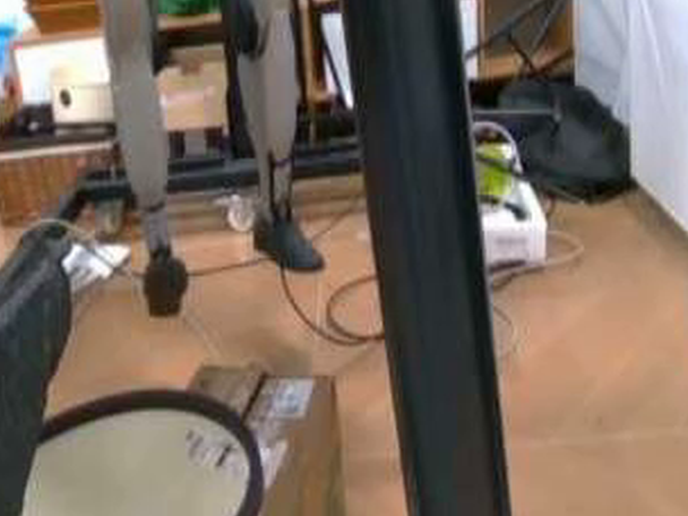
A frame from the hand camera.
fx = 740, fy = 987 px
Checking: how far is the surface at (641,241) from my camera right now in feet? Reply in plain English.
The surface at (641,241) has a depth from the camera of 5.7 feet.

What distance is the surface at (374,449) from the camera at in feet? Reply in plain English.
The z-distance from the camera to the surface at (374,449) is 4.0 feet.

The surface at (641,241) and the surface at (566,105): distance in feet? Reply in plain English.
From the surface at (641,241) to the surface at (566,105) it is 1.6 feet.

